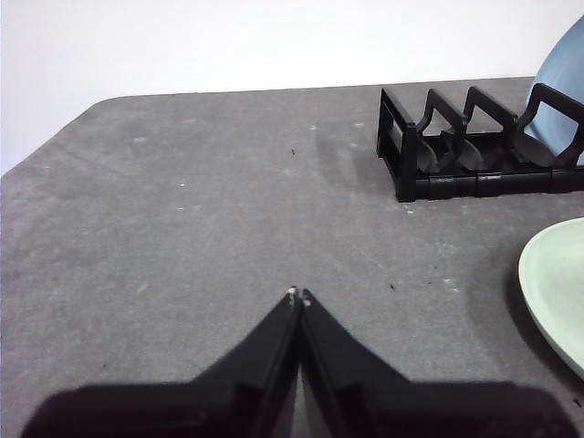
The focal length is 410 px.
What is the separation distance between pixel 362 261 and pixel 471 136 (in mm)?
251

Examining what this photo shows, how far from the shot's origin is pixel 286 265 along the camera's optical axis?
1.082ft

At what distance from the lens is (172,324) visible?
0.926 ft

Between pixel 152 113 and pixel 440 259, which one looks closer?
pixel 440 259

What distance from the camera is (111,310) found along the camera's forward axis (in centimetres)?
29.5

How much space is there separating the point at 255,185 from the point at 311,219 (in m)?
0.09

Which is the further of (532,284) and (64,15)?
(64,15)

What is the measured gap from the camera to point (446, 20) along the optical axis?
0.70m

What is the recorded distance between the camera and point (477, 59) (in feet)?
2.42

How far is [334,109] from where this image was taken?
0.64 meters

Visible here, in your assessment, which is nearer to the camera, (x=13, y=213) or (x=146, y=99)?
(x=13, y=213)

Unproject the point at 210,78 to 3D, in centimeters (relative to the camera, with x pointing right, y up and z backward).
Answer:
(-15.8, 25.3, -74.1)

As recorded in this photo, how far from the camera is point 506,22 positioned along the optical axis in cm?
70.2

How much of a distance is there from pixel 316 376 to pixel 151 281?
257 millimetres

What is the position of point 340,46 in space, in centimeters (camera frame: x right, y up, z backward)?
(7.2, 30.0, -72.1)

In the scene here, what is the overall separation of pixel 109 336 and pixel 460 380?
0.22 metres

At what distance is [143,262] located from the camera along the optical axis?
1.114ft

